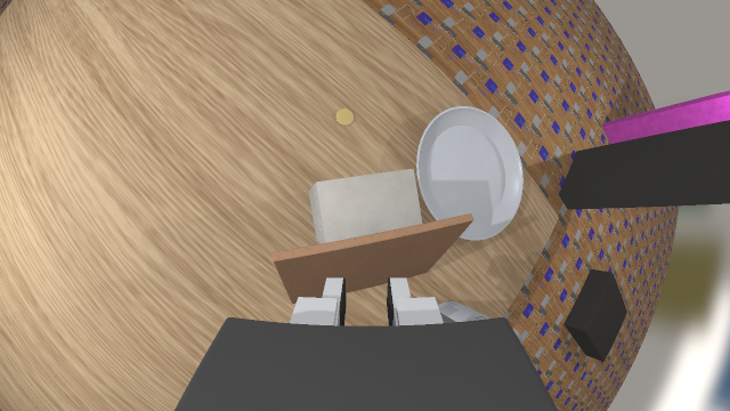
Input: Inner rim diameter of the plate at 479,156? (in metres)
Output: 0.161
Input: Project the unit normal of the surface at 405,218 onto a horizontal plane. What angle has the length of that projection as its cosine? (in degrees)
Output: 90
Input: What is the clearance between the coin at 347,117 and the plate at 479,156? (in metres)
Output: 0.077
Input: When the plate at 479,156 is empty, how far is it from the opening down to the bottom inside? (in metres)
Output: 0.015
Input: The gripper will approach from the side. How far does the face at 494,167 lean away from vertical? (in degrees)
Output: 90
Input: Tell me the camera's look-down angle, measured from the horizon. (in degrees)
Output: 75
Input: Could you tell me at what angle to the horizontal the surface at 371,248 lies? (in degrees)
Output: 57
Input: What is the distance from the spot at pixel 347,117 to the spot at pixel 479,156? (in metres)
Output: 0.176
